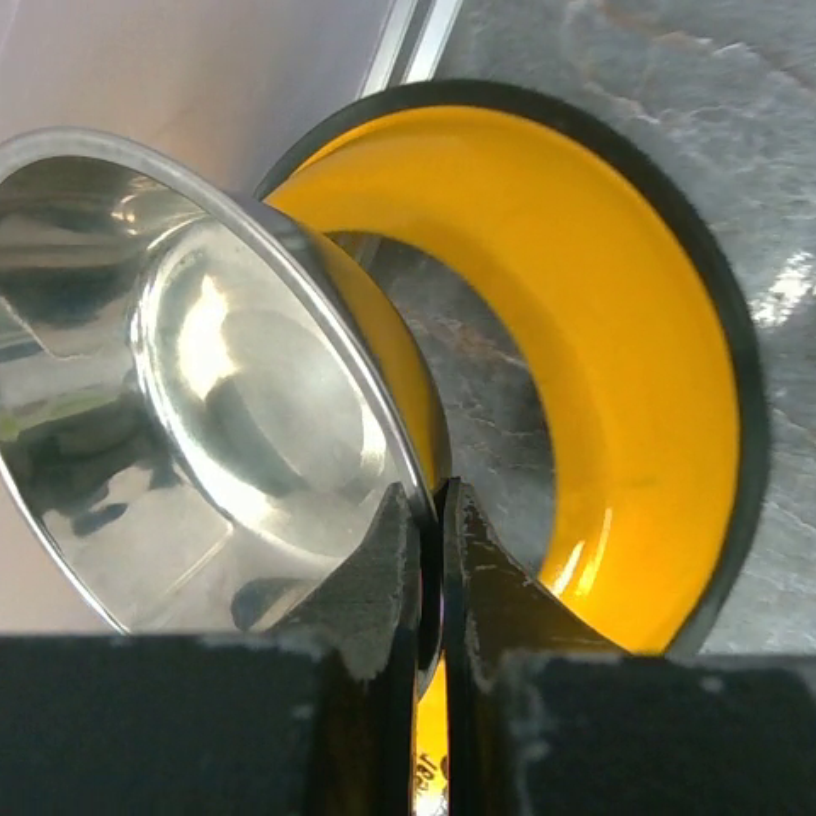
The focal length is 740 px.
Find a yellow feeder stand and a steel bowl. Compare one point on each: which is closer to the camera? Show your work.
Yellow feeder stand: pixel (631, 340), depth ≈ 17.8 cm
Steel bowl: pixel (172, 391), depth ≈ 20.1 cm
Compare the depths: 17.8 < 20.1
Closer to the camera: yellow feeder stand
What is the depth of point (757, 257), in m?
0.190
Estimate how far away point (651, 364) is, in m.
0.180
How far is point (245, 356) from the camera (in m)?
0.190
